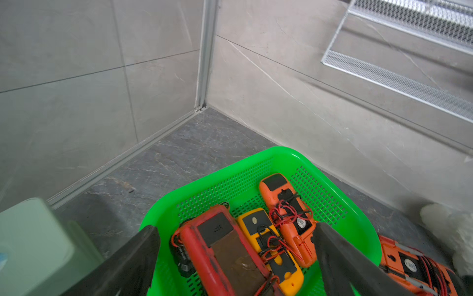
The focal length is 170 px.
which direction does the orange multimeter located at [291, 216] need to go to line up with the gripper, right or left as seen in the picture?

Left

Assuming the basket located at [230, 185] does not move, does the gripper need to slide leftward to line up with it? Reply YES or NO.

YES

